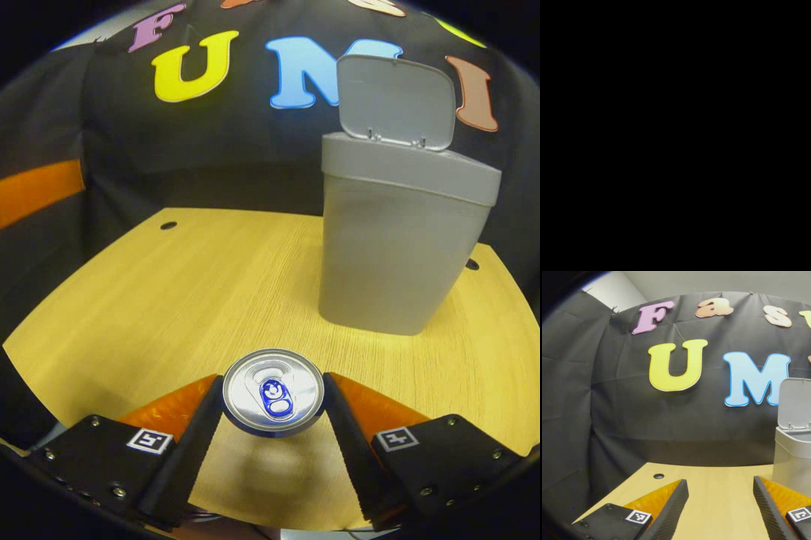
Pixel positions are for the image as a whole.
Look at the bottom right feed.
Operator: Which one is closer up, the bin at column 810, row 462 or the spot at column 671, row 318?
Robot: bin at column 810, row 462
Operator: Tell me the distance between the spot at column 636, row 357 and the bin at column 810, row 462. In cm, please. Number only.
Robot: 100.8
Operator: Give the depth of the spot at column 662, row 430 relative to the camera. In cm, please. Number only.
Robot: 79.9
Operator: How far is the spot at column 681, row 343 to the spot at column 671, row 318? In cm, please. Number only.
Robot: 26.6
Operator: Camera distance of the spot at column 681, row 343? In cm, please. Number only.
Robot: 77.0
